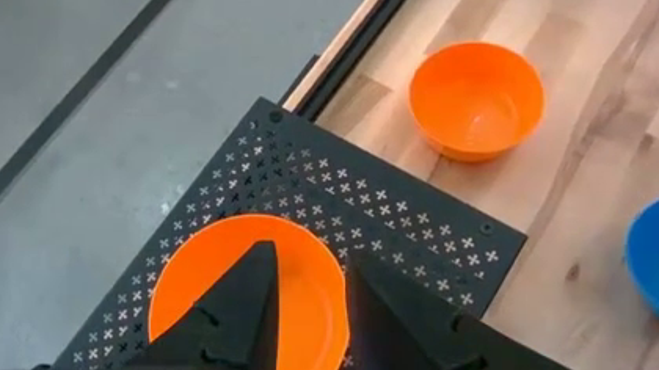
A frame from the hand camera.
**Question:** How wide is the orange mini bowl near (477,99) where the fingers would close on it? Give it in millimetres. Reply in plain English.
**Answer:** To fit around the orange mini bowl near (477,99), the fingers should spread 113 mm.

